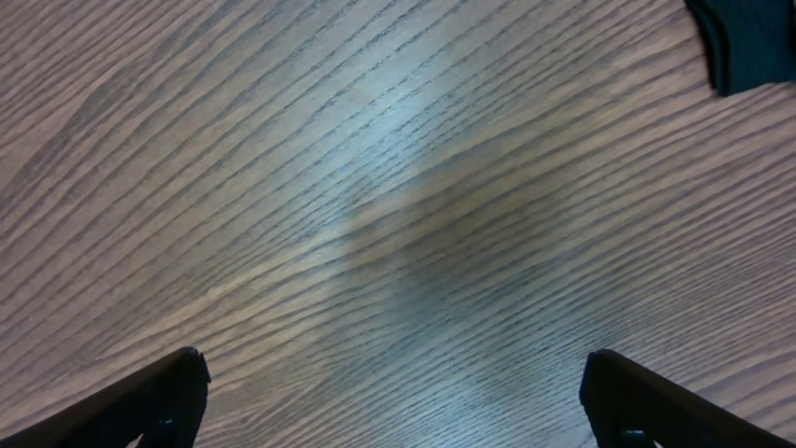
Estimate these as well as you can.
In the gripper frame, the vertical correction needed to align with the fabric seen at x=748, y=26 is 8cm up.
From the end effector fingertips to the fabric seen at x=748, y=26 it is 21cm.
